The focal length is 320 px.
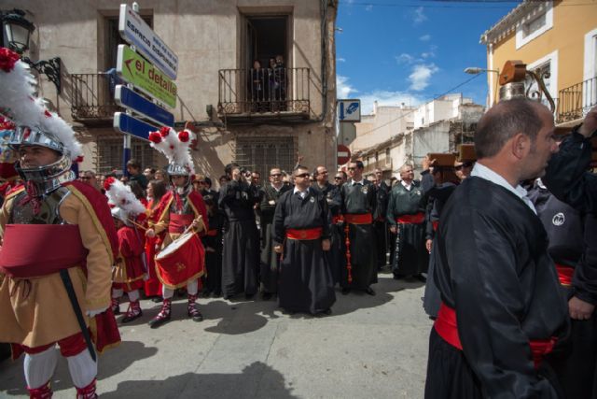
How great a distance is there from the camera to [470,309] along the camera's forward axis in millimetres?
1133

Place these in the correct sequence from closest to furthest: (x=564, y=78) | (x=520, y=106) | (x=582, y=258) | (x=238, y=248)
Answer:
(x=520, y=106) → (x=582, y=258) → (x=238, y=248) → (x=564, y=78)

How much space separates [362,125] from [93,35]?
35.8 meters

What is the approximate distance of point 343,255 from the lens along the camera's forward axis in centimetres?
563

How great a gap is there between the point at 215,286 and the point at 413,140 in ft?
69.8

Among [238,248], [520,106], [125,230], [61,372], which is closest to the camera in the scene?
[520,106]

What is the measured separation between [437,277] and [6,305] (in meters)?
2.72

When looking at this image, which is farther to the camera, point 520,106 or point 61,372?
point 61,372

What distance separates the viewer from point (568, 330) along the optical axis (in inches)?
52.9

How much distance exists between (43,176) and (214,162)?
731 cm

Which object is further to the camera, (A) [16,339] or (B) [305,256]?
(B) [305,256]

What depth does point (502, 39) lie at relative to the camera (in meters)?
17.1

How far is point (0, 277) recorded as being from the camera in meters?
2.29

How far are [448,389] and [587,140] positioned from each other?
1.81m

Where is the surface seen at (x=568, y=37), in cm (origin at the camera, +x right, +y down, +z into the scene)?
(1097, -656, 1320)

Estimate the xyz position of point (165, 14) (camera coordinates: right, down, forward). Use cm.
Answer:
(-377, -524, 922)

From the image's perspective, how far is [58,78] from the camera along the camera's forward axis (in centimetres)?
927

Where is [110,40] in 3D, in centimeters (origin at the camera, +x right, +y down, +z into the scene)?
(-560, -472, 968)

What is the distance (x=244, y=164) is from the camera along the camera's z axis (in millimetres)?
9297

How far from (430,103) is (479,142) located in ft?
123

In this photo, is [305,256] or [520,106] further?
[305,256]

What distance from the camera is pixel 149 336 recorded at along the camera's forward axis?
3857 millimetres

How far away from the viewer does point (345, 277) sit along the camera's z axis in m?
5.43
